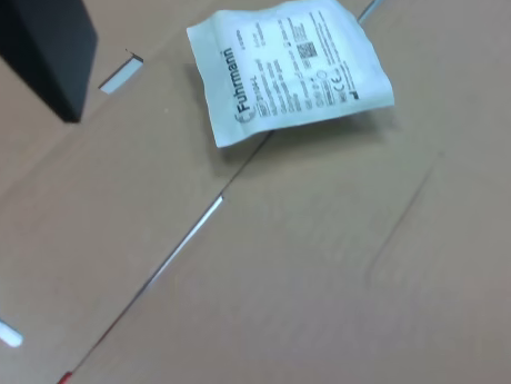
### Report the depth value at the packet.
32.2 cm

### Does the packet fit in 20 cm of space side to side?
yes

